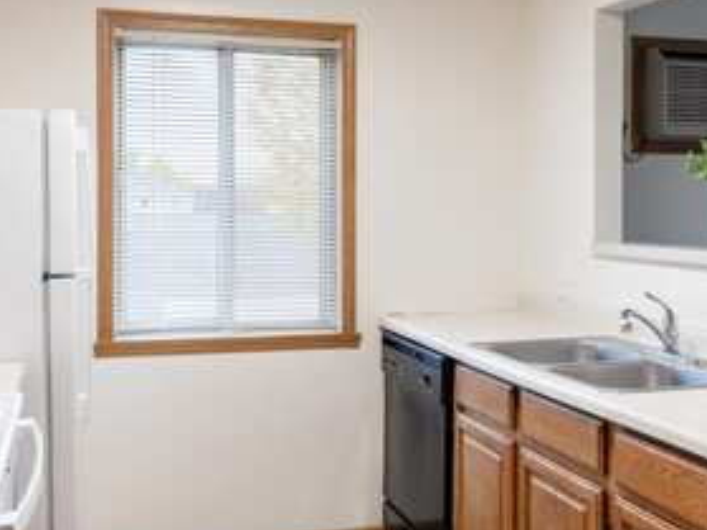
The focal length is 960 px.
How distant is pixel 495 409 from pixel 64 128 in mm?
1497

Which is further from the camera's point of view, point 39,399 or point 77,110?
point 77,110

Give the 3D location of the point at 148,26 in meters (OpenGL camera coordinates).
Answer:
(-0.76, 0.88, -3.47)

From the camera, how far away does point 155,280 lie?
12.0ft

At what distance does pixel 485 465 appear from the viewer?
9.55 feet

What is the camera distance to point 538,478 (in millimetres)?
2591

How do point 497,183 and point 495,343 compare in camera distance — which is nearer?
point 495,343

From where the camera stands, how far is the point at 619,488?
7.28 feet

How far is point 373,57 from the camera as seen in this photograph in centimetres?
371

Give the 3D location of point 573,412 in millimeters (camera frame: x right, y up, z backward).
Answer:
(543, -358, -2376)

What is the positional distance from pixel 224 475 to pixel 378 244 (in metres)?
1.05

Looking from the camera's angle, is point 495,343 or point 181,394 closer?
point 495,343

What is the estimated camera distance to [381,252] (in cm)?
378

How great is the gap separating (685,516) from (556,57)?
2.11 metres

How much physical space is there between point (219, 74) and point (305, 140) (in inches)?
16.5

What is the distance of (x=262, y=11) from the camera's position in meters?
3.56

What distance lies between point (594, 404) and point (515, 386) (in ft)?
1.51

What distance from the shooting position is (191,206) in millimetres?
3653

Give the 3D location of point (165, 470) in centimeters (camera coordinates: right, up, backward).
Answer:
(-69, -75, -361)

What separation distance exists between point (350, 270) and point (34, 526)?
4.92 ft

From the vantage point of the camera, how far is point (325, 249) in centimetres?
380
